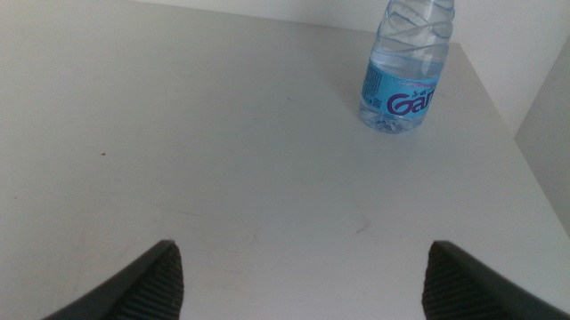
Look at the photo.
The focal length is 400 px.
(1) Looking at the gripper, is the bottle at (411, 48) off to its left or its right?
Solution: Right
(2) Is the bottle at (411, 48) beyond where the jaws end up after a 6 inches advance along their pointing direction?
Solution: Yes
